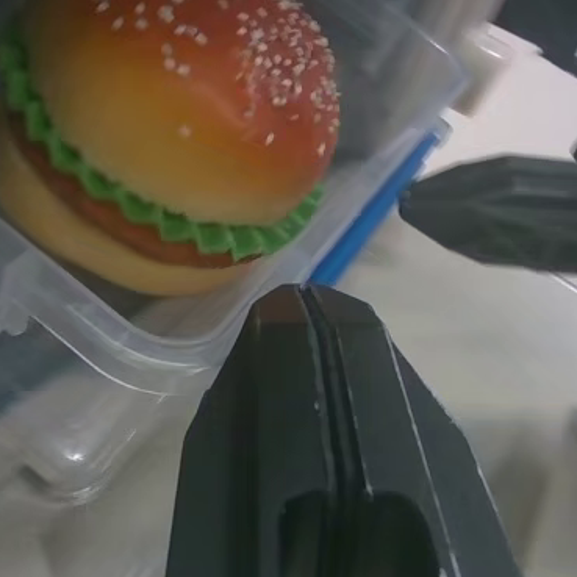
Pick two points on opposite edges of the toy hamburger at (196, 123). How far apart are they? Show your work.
True size ~ 9.2 cm
Edges: (3, 36), (318, 179)
Size in pixels = sqrt((318 - 3)**2 + (179 - 36)**2) = 346 px
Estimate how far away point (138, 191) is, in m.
0.153
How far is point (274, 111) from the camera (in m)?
0.154
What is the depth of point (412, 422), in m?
0.065
